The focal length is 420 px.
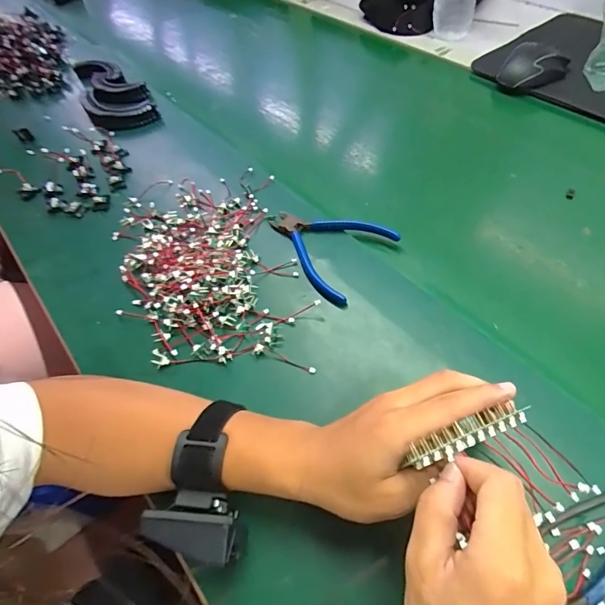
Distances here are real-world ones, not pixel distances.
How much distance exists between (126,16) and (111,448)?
1459mm

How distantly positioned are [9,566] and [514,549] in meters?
0.450

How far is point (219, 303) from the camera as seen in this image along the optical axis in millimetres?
427

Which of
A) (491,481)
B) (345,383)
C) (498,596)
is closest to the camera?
(498,596)

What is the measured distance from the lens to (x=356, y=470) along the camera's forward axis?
0.259 meters

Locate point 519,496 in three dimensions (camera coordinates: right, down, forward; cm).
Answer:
(10.7, 9.5, 20.2)

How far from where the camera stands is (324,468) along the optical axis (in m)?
0.271

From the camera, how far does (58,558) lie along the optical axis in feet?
1.452

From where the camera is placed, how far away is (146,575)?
0.455 m

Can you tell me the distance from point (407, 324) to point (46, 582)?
418 millimetres

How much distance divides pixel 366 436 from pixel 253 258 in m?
0.256

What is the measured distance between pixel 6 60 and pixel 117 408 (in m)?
0.824

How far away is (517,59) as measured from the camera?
0.595 meters

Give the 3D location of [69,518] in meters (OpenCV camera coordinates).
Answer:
(-0.223, 0.209, 0.444)

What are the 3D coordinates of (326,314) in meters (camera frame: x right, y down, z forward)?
(0.026, 0.012, 0.417)

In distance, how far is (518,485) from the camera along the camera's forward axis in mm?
206

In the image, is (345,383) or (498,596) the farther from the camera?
(345,383)

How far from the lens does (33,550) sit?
0.430 m

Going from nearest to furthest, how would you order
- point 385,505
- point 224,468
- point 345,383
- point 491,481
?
1. point 491,481
2. point 385,505
3. point 224,468
4. point 345,383

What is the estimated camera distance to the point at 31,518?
0.432 metres

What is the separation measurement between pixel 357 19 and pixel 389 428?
870mm

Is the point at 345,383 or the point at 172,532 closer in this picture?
the point at 172,532

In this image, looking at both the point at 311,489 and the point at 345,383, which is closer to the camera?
the point at 311,489
